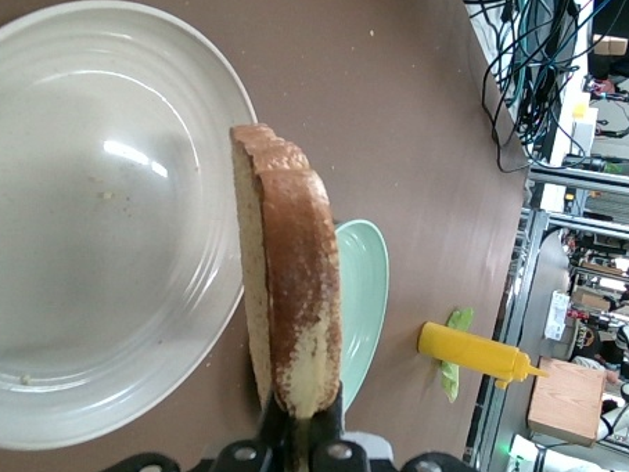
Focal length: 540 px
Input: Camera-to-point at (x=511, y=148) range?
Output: ~1096 mm
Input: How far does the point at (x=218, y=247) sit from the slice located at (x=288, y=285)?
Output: ~213 mm
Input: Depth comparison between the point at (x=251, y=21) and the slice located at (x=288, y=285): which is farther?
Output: the point at (x=251, y=21)
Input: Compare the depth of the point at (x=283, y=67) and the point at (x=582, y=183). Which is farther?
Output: the point at (x=582, y=183)
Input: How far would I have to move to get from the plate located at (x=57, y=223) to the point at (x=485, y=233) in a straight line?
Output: ~934 mm
